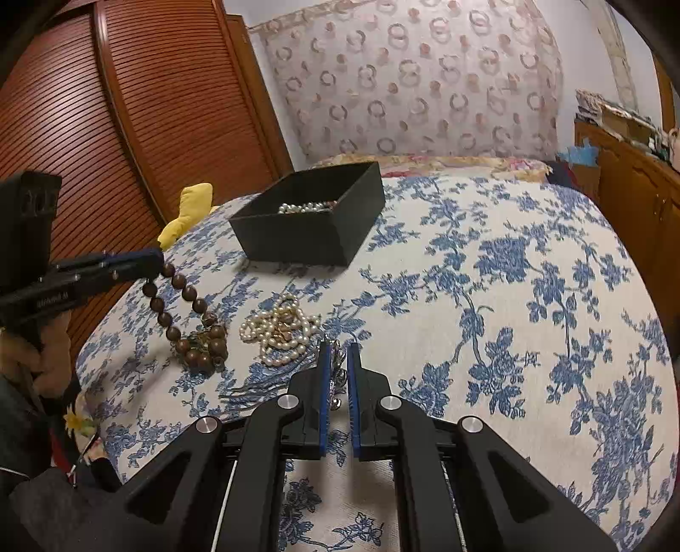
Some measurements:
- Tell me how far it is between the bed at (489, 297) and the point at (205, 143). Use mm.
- 1191 millimeters.
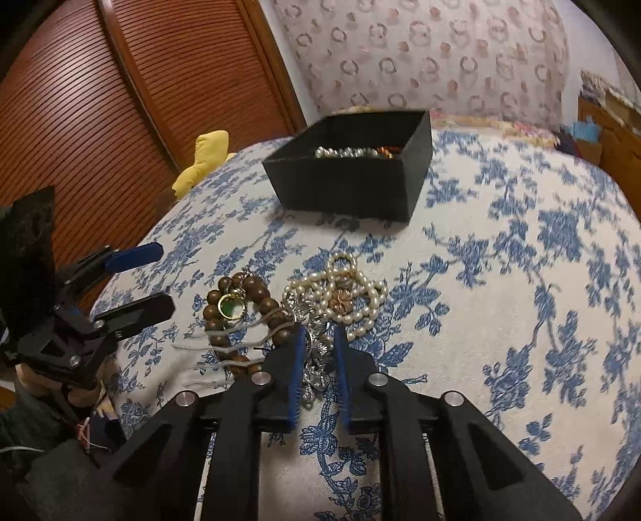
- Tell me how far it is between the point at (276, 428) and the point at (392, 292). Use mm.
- 107 millimeters.
